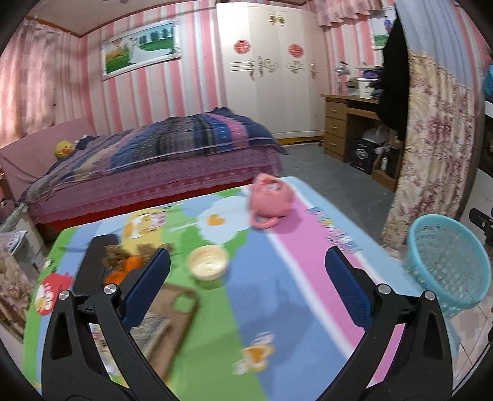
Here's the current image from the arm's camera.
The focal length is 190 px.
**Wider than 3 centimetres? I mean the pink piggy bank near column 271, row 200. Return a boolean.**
true

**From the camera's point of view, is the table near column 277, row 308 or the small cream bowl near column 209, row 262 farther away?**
The farther one is the small cream bowl.

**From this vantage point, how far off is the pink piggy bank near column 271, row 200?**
Roughly 33.1 centimetres from the viewpoint.

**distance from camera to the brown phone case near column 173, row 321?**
About 19.0 centimetres.

